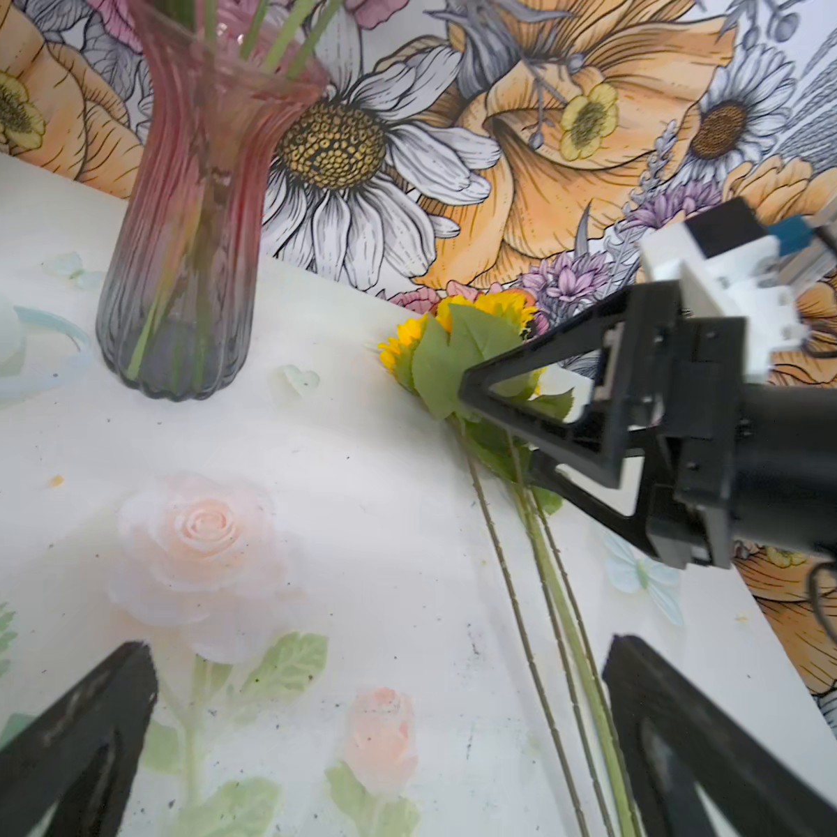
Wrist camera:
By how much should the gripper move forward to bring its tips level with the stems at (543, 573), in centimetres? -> 22.6
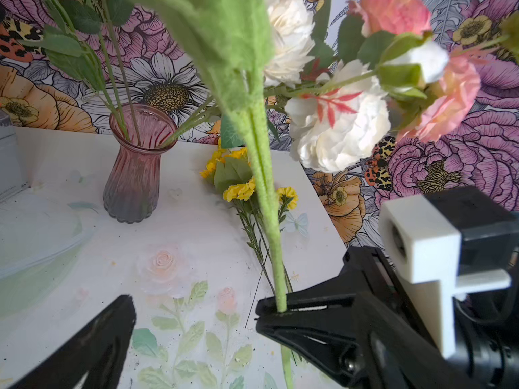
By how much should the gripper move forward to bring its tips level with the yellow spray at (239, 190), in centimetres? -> 41.1
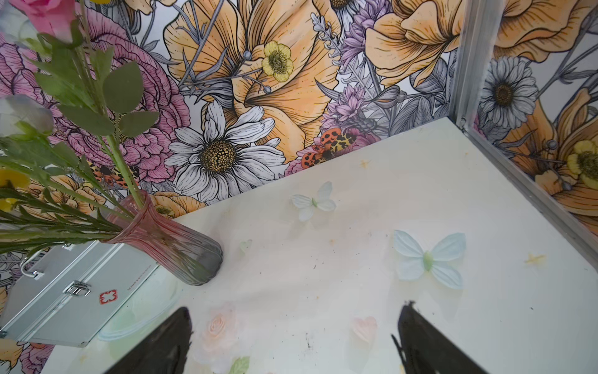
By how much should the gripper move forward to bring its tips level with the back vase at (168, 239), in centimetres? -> 25.4
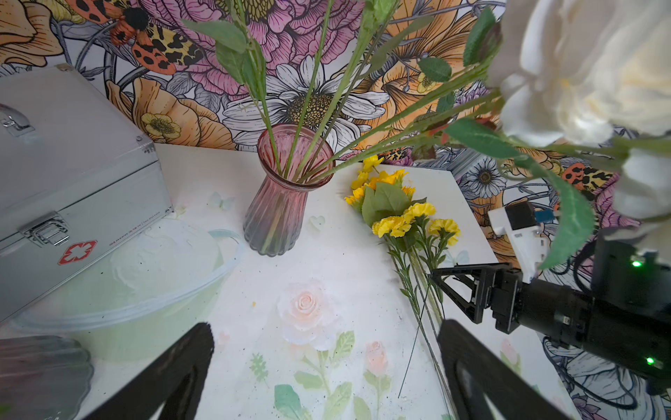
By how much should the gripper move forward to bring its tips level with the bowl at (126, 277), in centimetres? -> 20.0
